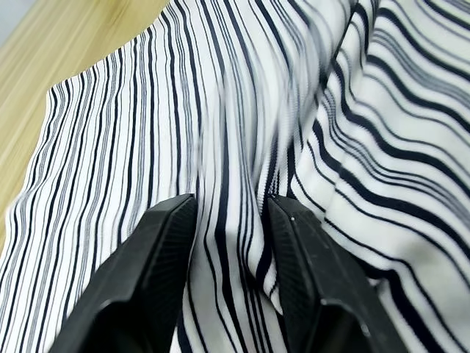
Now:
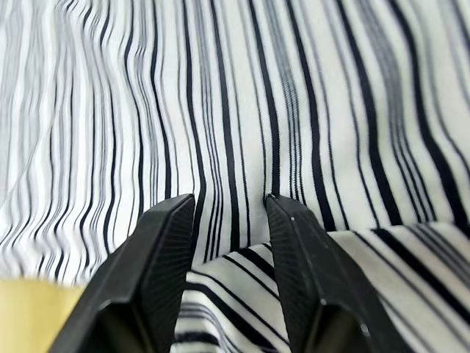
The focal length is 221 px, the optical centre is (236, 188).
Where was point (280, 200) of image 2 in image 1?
on the gripper
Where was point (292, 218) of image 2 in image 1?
on the gripper
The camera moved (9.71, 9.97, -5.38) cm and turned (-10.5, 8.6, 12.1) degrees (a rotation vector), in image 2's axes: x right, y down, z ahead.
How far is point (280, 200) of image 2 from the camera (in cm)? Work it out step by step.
Match in image 1: it moves with the camera, so can't triangulate
Depth by eye ~ 8.6 cm
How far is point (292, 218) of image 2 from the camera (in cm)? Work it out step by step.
Match in image 1: it moves with the camera, so can't triangulate
Depth by eye ~ 7.0 cm
